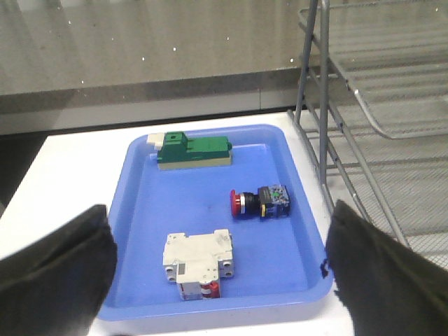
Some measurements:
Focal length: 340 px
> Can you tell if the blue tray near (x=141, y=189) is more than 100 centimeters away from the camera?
no
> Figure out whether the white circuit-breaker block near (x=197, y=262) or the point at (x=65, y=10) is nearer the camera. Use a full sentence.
Of the two, the point at (x=65, y=10) and the white circuit-breaker block near (x=197, y=262), the one nearest the camera is the white circuit-breaker block near (x=197, y=262).
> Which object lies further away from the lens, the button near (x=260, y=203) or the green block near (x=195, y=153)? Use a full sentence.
Ranking the button near (x=260, y=203) and the green block near (x=195, y=153) by depth, the farther comes out as the green block.
